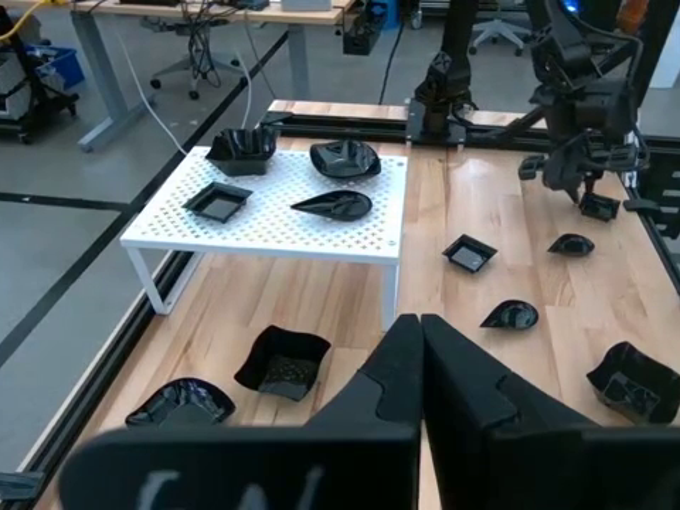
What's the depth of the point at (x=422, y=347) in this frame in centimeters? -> 8.6 cm
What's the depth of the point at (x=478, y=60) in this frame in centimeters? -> 359.2 cm
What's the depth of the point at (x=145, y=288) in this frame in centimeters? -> 60.0 cm
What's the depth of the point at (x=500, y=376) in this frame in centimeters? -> 7.1 cm
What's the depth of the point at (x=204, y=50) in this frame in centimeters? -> 314.8 cm
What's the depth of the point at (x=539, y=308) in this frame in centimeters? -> 61.1 cm
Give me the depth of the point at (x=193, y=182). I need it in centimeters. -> 62.6 cm
